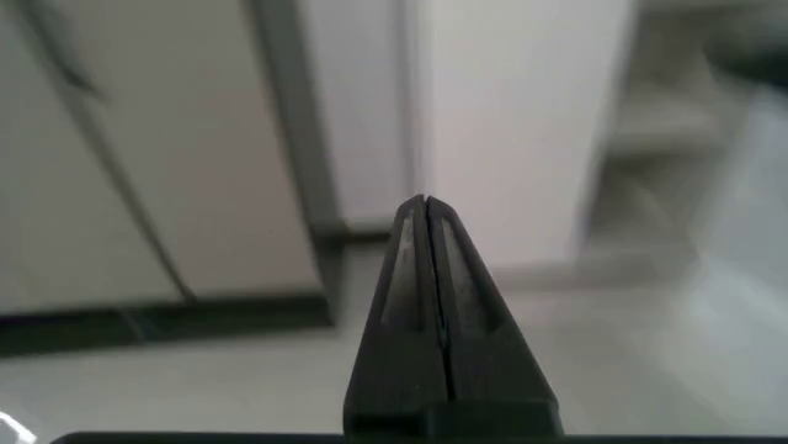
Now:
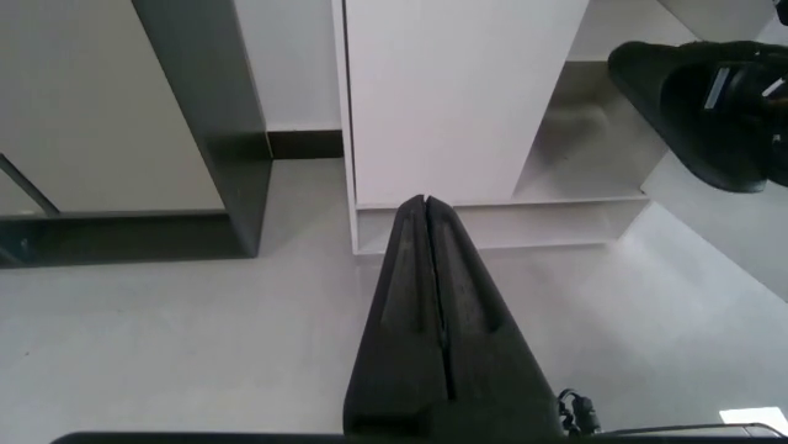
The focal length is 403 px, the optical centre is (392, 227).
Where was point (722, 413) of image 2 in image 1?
out of view
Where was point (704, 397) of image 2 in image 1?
out of view
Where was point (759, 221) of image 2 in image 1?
out of view
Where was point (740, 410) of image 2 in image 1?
out of view
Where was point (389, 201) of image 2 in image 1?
hidden
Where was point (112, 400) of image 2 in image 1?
out of view
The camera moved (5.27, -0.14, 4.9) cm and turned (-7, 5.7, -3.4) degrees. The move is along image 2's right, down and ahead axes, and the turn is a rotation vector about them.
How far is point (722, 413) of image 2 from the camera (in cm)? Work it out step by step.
Same point in image 1: out of view, so can't triangulate
Depth by eye ≈ 60.3 cm
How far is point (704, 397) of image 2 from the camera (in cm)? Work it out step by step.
Same point in image 1: out of view, so can't triangulate
Depth by eye ≈ 61.4 cm
